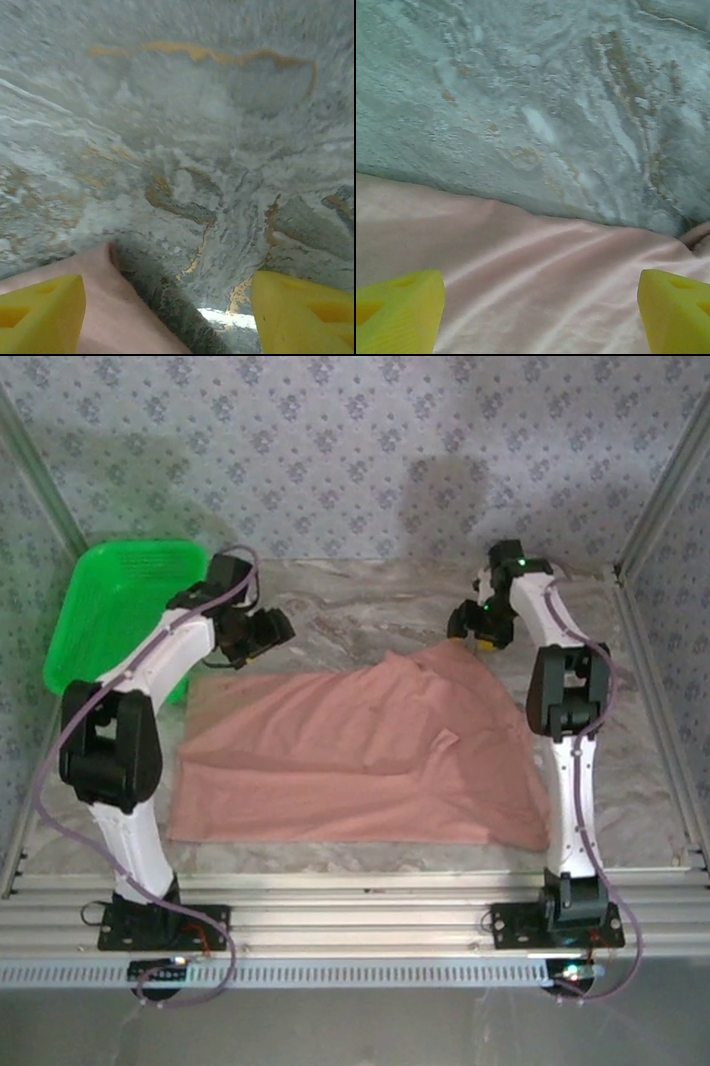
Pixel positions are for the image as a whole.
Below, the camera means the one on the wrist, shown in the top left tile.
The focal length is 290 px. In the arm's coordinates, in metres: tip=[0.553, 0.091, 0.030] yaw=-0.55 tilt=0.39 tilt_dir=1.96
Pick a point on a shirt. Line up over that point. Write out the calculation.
Shirt: at (102, 295)
Where the gripper would land: (177, 270)
Gap right in the picture: about -0.027 m
Gap up in the picture: about -0.010 m
Picture right, in the arm's axes = (cos(yaw), sin(yaw)) = (cos(-0.55), sin(-0.55)) = (0.853, -0.523)
Picture up, in the arm's axes = (-sin(yaw), cos(yaw)) = (0.523, 0.853)
Move = gap right * picture right + gap up * picture up = -0.027 * (0.853, -0.523) + (-0.010) * (0.523, 0.853) = (-0.028, 0.006) m
Goal = tip + move = (0.553, 0.091) + (-0.028, 0.006) = (0.525, 0.097) m
Length of the move = sqrt((-0.028)^2 + 0.006^2) = 0.029 m
Lined up before moving (within 0.02 m)? 0.029 >= 0.02, so no
